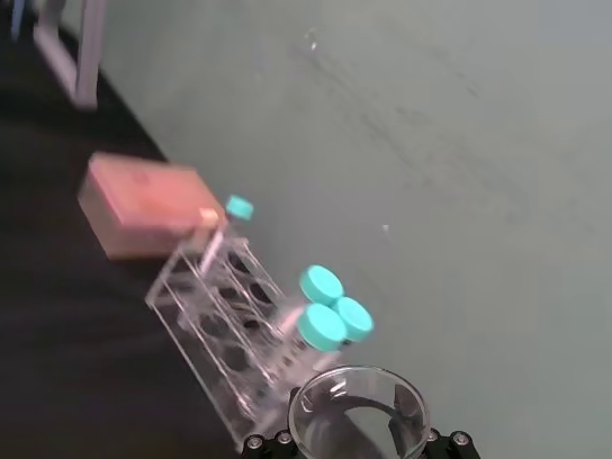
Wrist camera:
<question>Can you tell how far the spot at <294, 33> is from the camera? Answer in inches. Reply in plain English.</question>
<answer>The camera sees the spot at <294, 33> at a depth of 31.5 inches.</answer>
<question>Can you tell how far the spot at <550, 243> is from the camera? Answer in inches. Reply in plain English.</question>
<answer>The camera sees the spot at <550, 243> at a depth of 22.4 inches.</answer>
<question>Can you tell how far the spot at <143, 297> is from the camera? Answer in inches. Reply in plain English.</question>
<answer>The camera sees the spot at <143, 297> at a depth of 17.4 inches.</answer>
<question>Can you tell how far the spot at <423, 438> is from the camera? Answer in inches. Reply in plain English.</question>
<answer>The camera sees the spot at <423, 438> at a depth of 5.0 inches.</answer>
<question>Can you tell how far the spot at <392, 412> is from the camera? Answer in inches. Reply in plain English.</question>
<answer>The camera sees the spot at <392, 412> at a depth of 5.6 inches.</answer>
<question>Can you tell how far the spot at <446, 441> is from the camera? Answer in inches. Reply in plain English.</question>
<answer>The camera sees the spot at <446, 441> at a depth of 5.2 inches.</answer>
